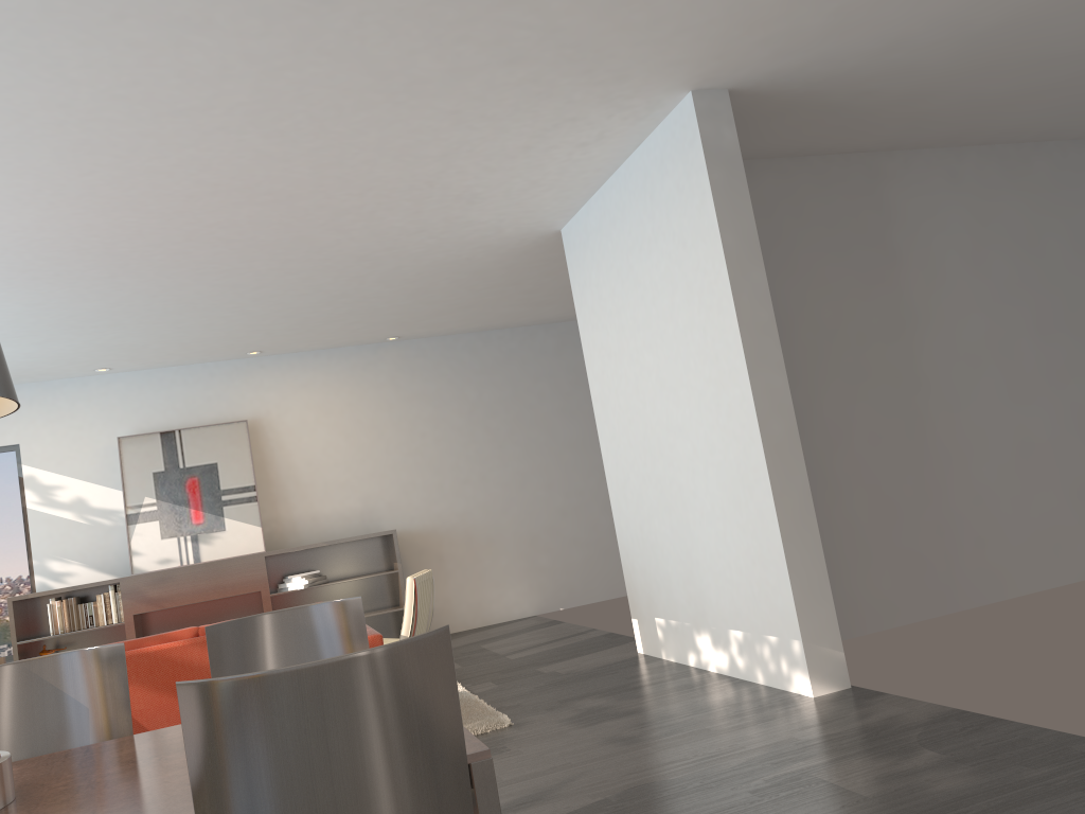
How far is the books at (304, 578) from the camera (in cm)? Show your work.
Edges: (284, 581), (319, 575)
Real span ≈ 34.3 cm
Apparent span = √((319 - 284)² + (581 - 575)²) = 36 px
Focal length ≈ 940 px
Depth = focal length · real span / apparent span = 940 · 34.3 / 36 = 895.6 cm
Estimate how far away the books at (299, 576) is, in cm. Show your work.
Edges: (283, 579), (320, 572)
Real span ≈ 36.8 cm
Apparent span = √((320 - 283)² + (579 - 572)²) = 38 px
Depth = focal length · real span / apparent span = 940 · 36.8 / 38 = 910.3 cm
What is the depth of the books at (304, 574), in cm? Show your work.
Edges: (284, 577), (320, 571)
Real span ≈ 35.1 cm
Apparent span = √((320 - 284)² + (577 - 571)²) = 36 px
Depth = focal length · real span / apparent span = 940 · 35.1 / 36 = 916.5 cm
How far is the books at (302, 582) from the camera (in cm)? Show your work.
Edges: (278, 585), (326, 579)
Real span ≈ 46.8 cm
Apparent span = √((326 - 278)² + (585 - 579)²) = 48 px
Depth = focal length · real span / apparent span = 940 · 46.8 / 48 = 916.5 cm
